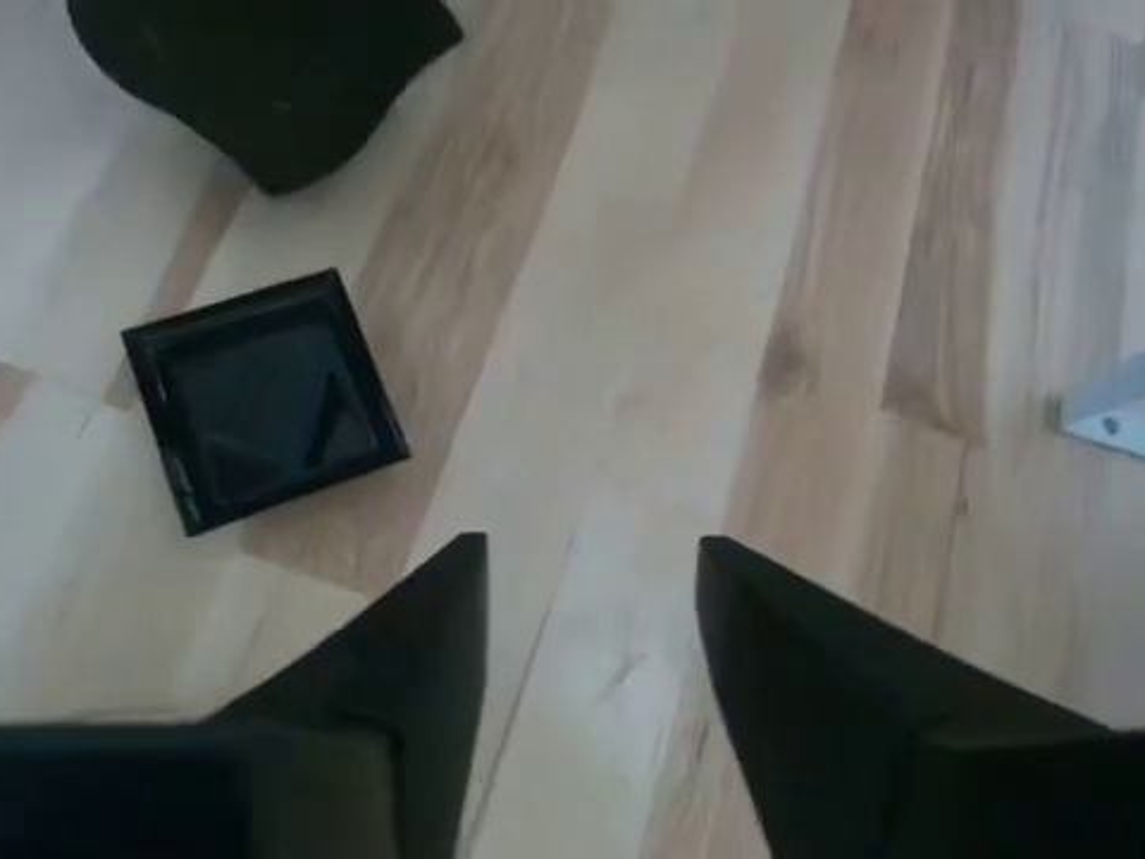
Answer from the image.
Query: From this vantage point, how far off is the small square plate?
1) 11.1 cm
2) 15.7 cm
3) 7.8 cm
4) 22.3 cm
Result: 4
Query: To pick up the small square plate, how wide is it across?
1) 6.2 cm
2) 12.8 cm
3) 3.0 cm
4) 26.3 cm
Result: 1
